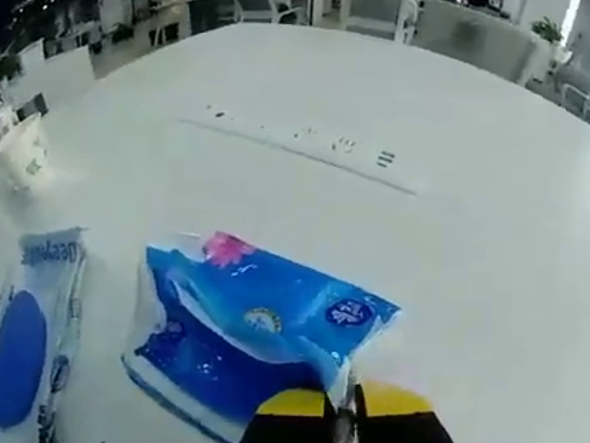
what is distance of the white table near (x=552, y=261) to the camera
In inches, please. 7.1 inches.
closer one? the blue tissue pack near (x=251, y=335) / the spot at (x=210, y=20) The blue tissue pack near (x=251, y=335).
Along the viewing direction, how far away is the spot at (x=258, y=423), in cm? 7.6 centimeters.
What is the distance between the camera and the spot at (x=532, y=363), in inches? 5.0 inches.
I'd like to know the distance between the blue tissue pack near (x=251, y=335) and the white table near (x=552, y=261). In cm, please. 24.1 centimeters.
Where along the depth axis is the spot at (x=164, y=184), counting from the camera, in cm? 25.3 centimeters.
